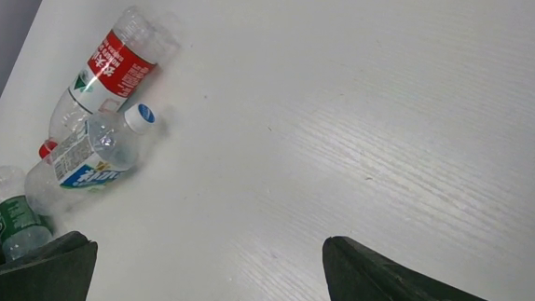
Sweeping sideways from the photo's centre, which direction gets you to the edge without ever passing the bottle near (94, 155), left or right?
Right.
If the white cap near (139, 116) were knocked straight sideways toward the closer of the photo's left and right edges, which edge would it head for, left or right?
Left.
